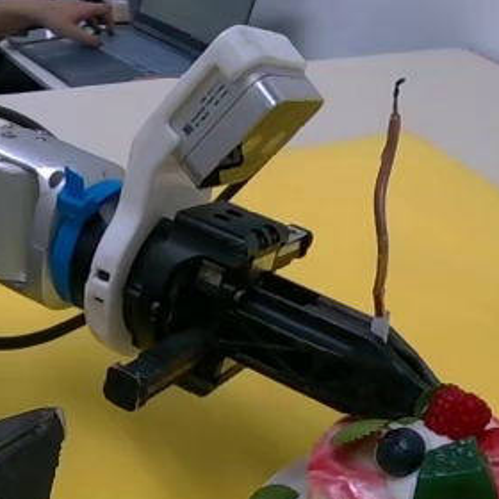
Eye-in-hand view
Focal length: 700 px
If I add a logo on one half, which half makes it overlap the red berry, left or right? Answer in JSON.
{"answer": "right"}
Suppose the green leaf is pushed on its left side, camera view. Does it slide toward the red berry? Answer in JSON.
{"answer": "yes"}
